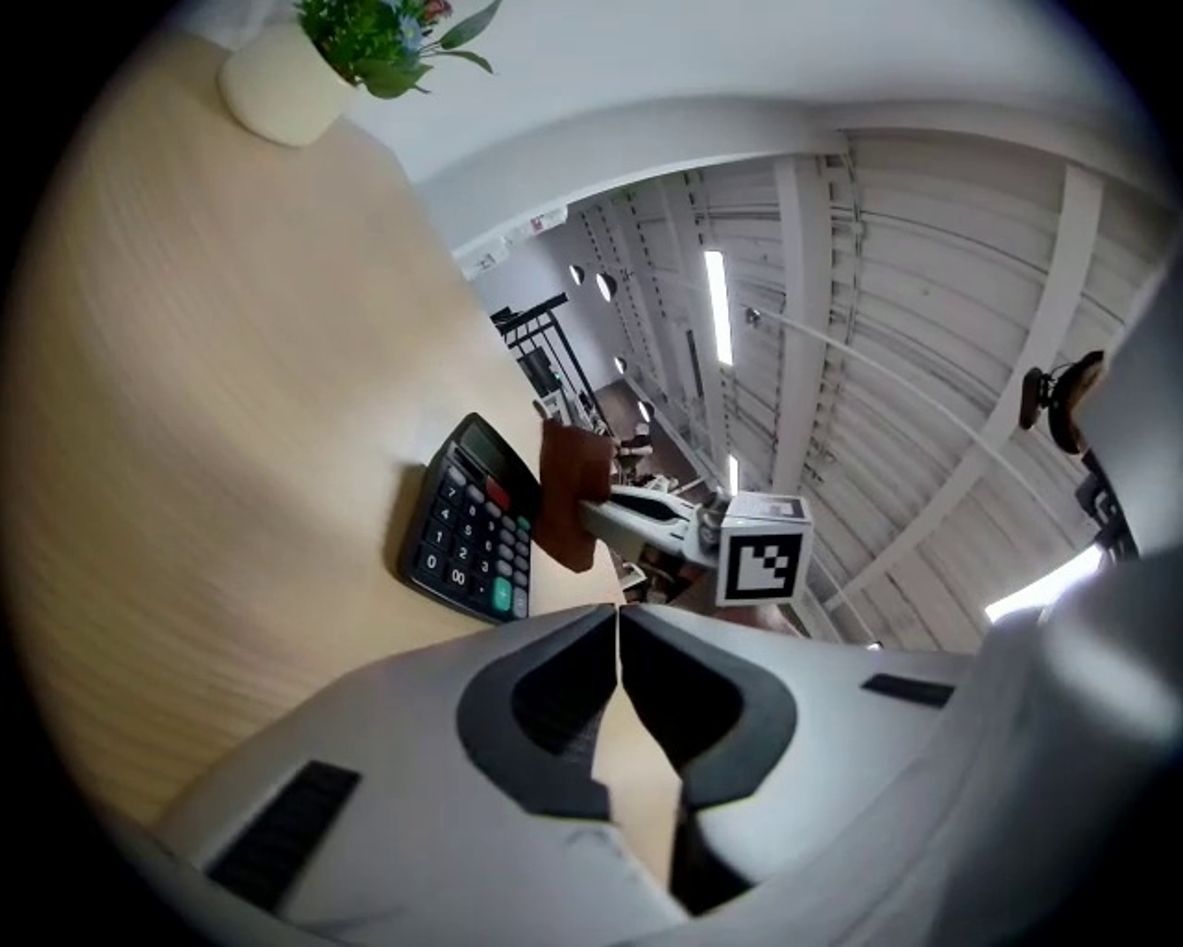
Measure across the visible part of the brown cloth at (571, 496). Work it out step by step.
Actual span ≈ 6.3 cm
Endpoints: (541, 494), (606, 500)
Span in the image = √((606 - 541)² + (500 - 494)²) = 65 px
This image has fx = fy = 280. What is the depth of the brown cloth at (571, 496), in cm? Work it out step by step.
Distance from the camera = focal length · actual span / span in the image = 280 · 6.3 / 65 = 27.1 cm
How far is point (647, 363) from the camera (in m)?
5.39
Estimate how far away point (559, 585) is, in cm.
33.6
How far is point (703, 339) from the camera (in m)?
3.84
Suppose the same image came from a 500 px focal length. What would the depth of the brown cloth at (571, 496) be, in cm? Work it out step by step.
Distance from the camera = focal length · actual span / span in the image = 500 · 6.3 / 65 = 48.5 cm
